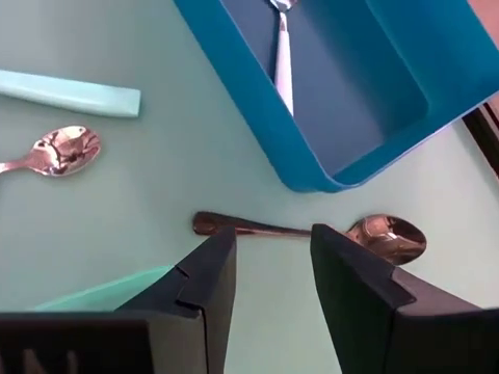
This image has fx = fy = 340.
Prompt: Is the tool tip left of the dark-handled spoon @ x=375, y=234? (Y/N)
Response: Y

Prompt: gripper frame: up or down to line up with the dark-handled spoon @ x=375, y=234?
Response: It's down.

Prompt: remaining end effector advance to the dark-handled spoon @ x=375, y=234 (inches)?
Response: About 4.8 inches, forward only.

